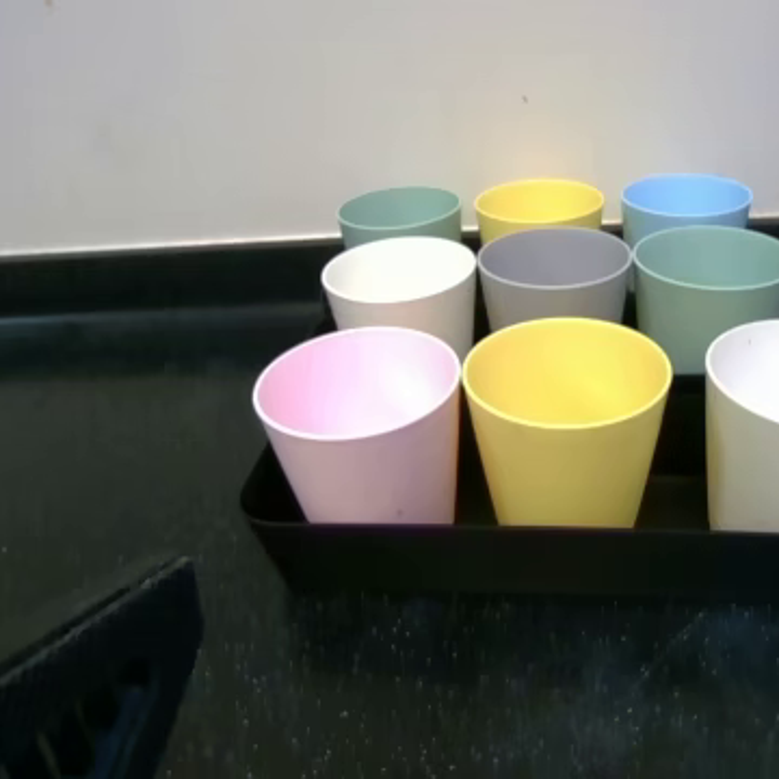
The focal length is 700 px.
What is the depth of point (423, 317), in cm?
33.1
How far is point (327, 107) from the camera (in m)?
0.448
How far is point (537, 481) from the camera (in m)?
0.251
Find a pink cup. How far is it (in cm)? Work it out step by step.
Location: (353, 399)
Opposite edges: (357, 329), (357, 522)
Size in the image = 522 − 329 = 193 px
Physical size ≈ 7.8 cm
Depth = focal length × physical size ÷ size in the image = 700 × 7.8 ÷ 193 = 28.3 cm
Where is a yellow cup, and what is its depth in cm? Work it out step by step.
Location: (565, 377)
Opposite edges: (564, 523), (569, 318)
Size in the image = √((569 − 564)² + (523 − 318)²) = 205 px
Physical size ≈ 8.3 cm
Depth = focal length × physical size ÷ size in the image = 700 × 8.3 ÷ 205 = 28.3 cm
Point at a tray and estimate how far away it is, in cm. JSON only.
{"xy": [663, 559], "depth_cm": 26.8}
